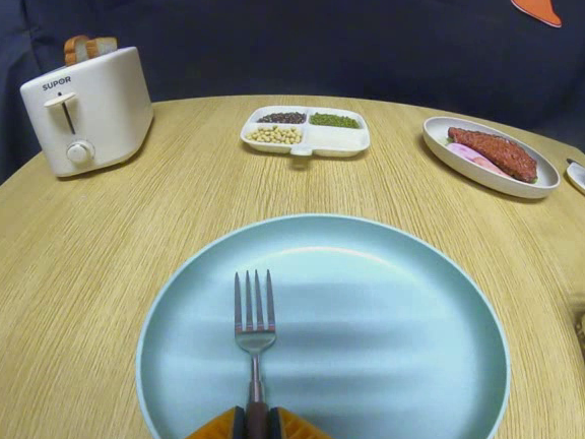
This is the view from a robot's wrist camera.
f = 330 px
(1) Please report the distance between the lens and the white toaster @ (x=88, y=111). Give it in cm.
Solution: 30.3cm.
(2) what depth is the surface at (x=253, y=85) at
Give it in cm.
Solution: 67.6cm.
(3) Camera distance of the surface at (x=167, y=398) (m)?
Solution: 0.132m.
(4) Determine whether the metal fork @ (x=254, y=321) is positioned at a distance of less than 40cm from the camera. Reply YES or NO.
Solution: YES.
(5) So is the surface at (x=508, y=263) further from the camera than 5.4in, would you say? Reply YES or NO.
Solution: YES.
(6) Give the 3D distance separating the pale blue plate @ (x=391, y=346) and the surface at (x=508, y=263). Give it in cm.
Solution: 15.1cm.
